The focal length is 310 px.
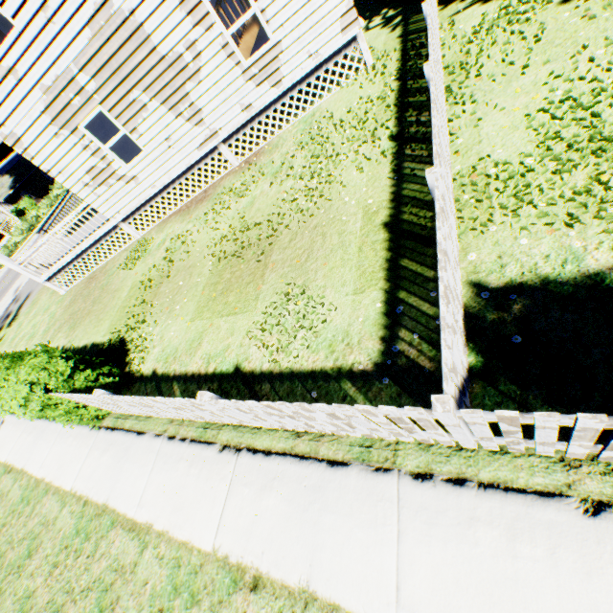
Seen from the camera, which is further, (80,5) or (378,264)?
(80,5)

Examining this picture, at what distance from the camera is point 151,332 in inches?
297

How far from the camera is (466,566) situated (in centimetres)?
248

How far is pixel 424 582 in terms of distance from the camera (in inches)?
101

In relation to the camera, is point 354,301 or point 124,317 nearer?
point 354,301

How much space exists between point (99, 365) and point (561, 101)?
9.39m

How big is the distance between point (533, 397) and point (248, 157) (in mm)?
10285

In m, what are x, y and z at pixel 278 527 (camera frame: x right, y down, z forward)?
(-0.32, 2.47, 3.43)

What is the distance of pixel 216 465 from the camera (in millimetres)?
4312

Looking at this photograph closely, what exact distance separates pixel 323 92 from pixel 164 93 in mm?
4584

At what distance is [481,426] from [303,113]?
10194 millimetres

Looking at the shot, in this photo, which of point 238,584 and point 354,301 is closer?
point 238,584

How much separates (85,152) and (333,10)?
27.2ft

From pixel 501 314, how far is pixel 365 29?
40.1 feet

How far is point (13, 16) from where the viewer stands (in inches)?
285

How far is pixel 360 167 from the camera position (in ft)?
21.1

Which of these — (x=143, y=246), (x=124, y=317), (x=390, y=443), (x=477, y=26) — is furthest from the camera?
(x=143, y=246)

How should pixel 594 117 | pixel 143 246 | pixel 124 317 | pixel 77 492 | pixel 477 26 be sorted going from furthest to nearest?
pixel 143 246
pixel 124 317
pixel 477 26
pixel 77 492
pixel 594 117

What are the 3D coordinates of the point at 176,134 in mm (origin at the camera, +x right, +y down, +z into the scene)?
(-4029, -5338, 9516)

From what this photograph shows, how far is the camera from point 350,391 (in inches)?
155

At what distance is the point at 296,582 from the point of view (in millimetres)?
3055

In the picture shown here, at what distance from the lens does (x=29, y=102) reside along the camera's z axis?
8.48 m

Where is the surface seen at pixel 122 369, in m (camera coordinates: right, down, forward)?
(-4.44, 1.51, 7.39)
